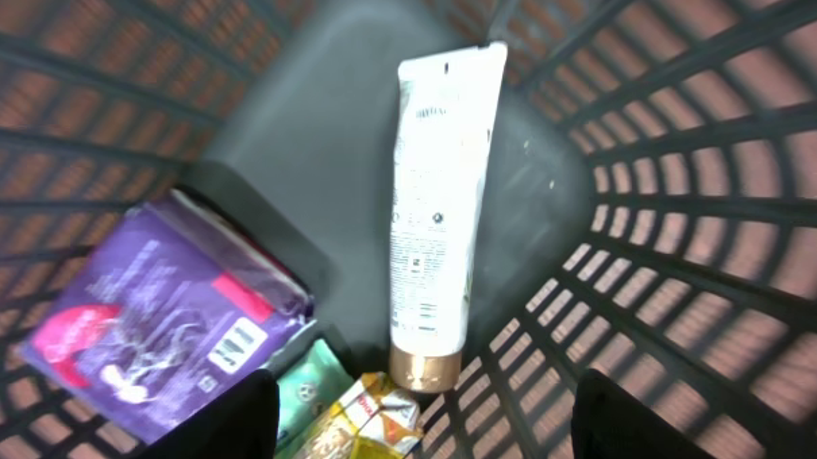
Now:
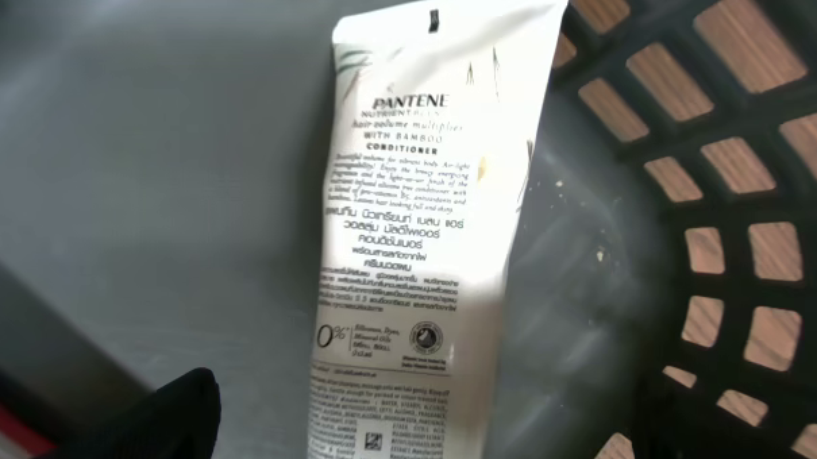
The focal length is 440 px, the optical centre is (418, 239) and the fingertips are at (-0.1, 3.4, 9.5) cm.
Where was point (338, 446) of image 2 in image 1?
[402, 264]
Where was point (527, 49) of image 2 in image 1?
[485, 82]
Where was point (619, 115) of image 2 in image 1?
[552, 105]
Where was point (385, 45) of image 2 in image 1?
[422, 81]
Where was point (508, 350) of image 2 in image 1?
[497, 238]
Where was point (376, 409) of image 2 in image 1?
[417, 249]
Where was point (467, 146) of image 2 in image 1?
[455, 135]
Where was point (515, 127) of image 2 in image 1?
[478, 122]
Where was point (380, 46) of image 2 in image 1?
[419, 83]
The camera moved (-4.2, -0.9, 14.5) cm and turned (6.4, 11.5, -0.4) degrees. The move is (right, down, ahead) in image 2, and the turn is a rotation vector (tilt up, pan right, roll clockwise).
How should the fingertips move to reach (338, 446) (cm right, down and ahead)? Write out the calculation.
In image 1: (402, 264)
Lens distortion: small
Without the rotation = (402, 264) rotated by (-6.4, -11.5, 0.4) degrees = (310, 315)
Disparity in y = 315 - 446 = -131 px
Pixels from centre = 315 - 239 = 76 px
Depth = (focal length * move down - pixels from centre * move ahead) / disparity = (440 * (-0.9) - 76 * 14.5) / (-131) = (-396 - 1102) / (-131) = -1498 / (-131) = 11.4 cm
Right of the camera = (x - centre x) * depth / focal length = (338 - 418) * 11.4 / 440 = -2.1 cm
Down from the camera = (y - centre y) * depth / focal length = (446 - 239) * 11.4 / 440 = 5.4 cm
Offset = (right, down, depth) - fingertips = (-2.1, 5.4, 11.4) - (-0.1, 3.4, 9.5) = (-2.0, 2.0, 1.9) cm
Between the fingers? no
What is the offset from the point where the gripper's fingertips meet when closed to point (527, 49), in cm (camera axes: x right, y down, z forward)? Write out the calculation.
In image 1: (485, 82)
Lens distortion: small
Without the rotation = (485, 82) rotated by (-6.4, -11.5, 0.4) degrees = (396, 137)
Disparity in x = 396 - 527 = -131 px
Pixels from centre = 396 - 418 = -22 px
Depth = (focal length * move right - pixels from centre * move ahead) / disparity = (440 * (-4.2) - (-22) * 14.5) / (-131) = (-1848 - (-319)) / (-131) = -1529 / (-131) = 11.7 cm
Right of the camera = (x - centre x) * depth / focal length = (527 - 418) * 11.7 / 440 = 2.9 cm
Down from the camera = (y - centre y) * depth / focal length = (49 - 239) * 11.7 / 440 = -5.1 cm
Offset = (right, down, depth) - fingertips = (2.9, -5.1, 11.7) - (-0.1, 3.4, 9.5) = (3.0, -8.5, 2.2) cm
Between the fingers? no
